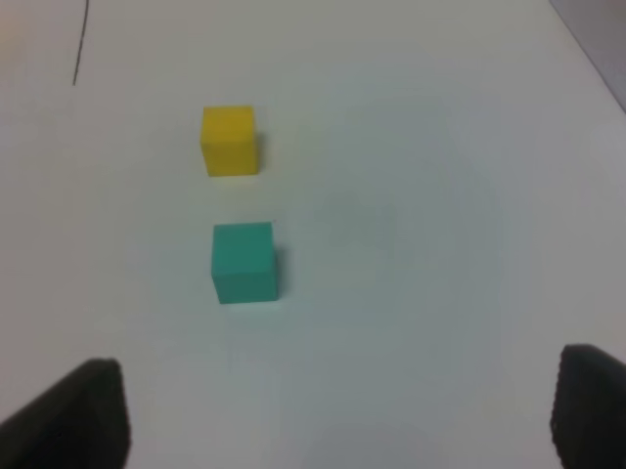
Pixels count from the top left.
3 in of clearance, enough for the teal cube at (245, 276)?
yes
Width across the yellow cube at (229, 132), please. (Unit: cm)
roughly 4.1 cm
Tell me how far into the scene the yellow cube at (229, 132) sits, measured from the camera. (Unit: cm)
45.1 cm from the camera.
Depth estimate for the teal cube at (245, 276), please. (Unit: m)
It's 0.374 m away.
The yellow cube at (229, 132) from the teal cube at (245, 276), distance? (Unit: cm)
13.1 cm or so.
